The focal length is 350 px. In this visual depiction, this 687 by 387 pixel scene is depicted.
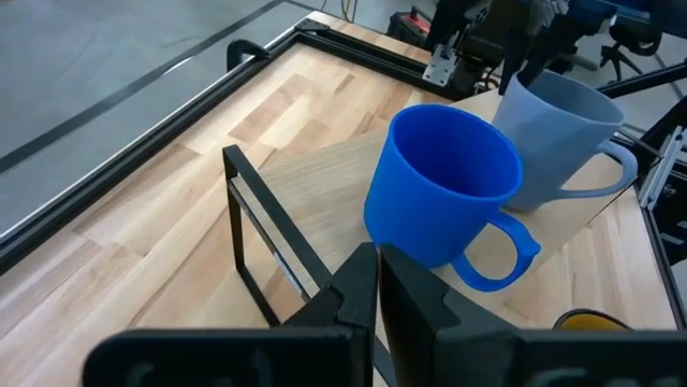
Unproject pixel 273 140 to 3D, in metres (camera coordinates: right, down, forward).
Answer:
(-0.122, -0.095, 0.579)

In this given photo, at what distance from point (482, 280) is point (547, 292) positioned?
1.023 ft

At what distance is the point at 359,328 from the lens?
0.188 feet

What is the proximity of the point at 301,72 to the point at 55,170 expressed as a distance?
62.53 inches

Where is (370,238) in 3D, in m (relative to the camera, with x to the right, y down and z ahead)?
(0.020, 0.034, 0.288)

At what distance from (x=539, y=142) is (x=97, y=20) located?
3411 mm

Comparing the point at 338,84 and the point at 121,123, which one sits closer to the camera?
the point at 338,84

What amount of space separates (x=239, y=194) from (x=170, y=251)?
0.195m

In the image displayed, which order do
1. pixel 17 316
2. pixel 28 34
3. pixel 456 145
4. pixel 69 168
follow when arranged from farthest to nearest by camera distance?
pixel 28 34 > pixel 69 168 > pixel 17 316 > pixel 456 145

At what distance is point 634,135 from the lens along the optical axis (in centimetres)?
70.1

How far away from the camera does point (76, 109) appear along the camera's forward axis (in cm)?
196.6

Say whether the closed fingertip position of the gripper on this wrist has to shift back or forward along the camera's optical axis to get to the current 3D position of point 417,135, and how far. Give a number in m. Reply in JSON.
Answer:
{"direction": "forward", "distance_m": 0.148}

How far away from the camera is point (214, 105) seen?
0.602 metres

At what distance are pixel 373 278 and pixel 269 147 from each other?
20.19 inches

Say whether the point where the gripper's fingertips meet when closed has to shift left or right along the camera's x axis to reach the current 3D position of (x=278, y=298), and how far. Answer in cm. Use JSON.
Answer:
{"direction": "left", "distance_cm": 8.8}

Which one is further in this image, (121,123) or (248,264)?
(121,123)

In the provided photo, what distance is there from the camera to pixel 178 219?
44.1cm

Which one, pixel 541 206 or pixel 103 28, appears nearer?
pixel 541 206

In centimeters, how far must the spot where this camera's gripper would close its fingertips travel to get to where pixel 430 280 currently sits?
3.2

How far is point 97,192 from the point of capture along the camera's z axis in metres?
0.427

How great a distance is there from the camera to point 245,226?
0.455m

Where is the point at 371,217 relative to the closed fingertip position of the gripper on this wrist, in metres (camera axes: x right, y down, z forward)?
(0.010, -0.003, 0.166)

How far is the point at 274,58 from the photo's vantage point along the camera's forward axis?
2.511 ft

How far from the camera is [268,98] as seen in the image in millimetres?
660

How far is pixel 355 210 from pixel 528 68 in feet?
0.616

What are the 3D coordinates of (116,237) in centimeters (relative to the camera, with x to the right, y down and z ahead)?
(-27.2, 4.7, 40.8)

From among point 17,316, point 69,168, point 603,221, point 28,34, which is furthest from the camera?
point 28,34
